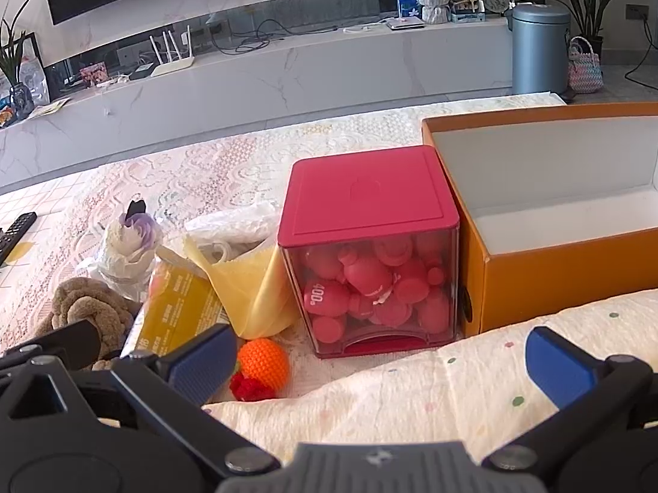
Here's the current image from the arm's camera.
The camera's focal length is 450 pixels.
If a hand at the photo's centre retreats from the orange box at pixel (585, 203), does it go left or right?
Left

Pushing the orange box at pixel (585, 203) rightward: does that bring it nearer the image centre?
No

